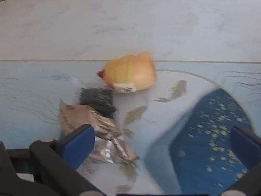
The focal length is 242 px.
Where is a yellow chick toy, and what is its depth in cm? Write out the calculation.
Location: (130, 71)
Edges: (103, 81), (154, 67)
Size in pixels = sqrt((154 - 103)^2 + (81 - 67)^2) = 53 px
Actual size: about 6.9 cm
Depth = focal length * actual size / size in pixels = 242 * 6.9 / 53 = 31.5 cm
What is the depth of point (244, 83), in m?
0.323
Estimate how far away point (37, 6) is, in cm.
58.4
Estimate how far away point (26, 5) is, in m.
0.605
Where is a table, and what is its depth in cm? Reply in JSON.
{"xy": [169, 18], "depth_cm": 46.0}
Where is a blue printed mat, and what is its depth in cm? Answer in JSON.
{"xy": [201, 141], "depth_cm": 26.5}
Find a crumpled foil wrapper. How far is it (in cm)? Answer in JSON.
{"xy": [101, 134], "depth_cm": 23.8}
